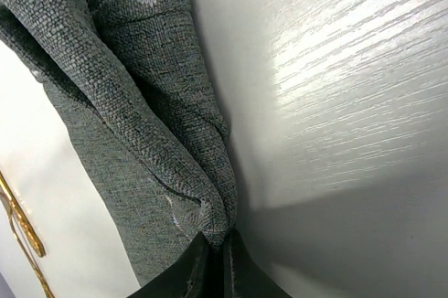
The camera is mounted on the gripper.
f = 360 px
Input: From the wrist camera view, how far is the grey cloth at (107, 40) from the fingertips (inches)? Roughly is fine.
Output: 3 in
